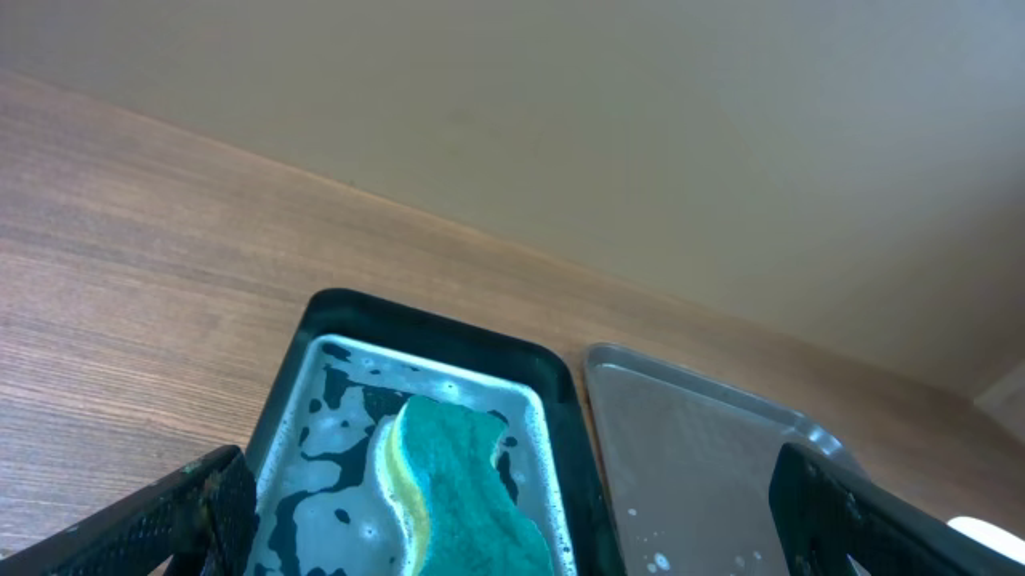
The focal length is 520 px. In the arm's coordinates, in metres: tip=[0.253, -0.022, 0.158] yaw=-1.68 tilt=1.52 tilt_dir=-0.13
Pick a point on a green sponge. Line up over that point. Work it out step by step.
Green sponge: pixel (474, 536)
Spot straight below the gripper: below the image
Error right in the image ≈ 0.043 m
Error up in the image ≈ 0.092 m
Image right, in the arm's axes = (cos(yaw), sin(yaw)) = (cos(-1.68), sin(-1.68)) = (-0.109, -0.994)
Image up, in the arm's axes = (-sin(yaw), cos(yaw)) = (0.994, -0.109)
Move = error right · image right + error up · image up = 0.043 · (-0.109, -0.994) + 0.092 · (0.994, -0.109) = (0.087, -0.053) m
Target = tip + move = (0.253, -0.022) + (0.087, -0.053) = (0.340, -0.075) m
Distance to move = √(0.087² + (-0.053)²) = 0.102 m
Lined up to begin with (within 0.02 m)? 0.102 ≥ 0.02, so no
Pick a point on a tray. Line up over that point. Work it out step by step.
Tray: pixel (692, 434)
Spot straight below the gripper: below the image
Error right in the image ≈ 0.243 m
Error up in the image ≈ 0.265 m
Image right, in the arm's axes = (cos(yaw), sin(yaw)) = (cos(-1.68), sin(-1.68)) = (-0.109, -0.994)
Image up, in the arm's axes = (-sin(yaw), cos(yaw)) = (0.994, -0.109)
Move = error right · image right + error up · image up = 0.243 · (-0.109, -0.994) + 0.265 · (0.994, -0.109) = (0.237, -0.270) m
Target = tip + move = (0.253, -0.022) + (0.237, -0.270) = (0.490, -0.292) m
Distance to move = √(0.237² + (-0.270)²) = 0.359 m
Lined up to begin with (within 0.02 m)? 0.359 ≥ 0.02, so no
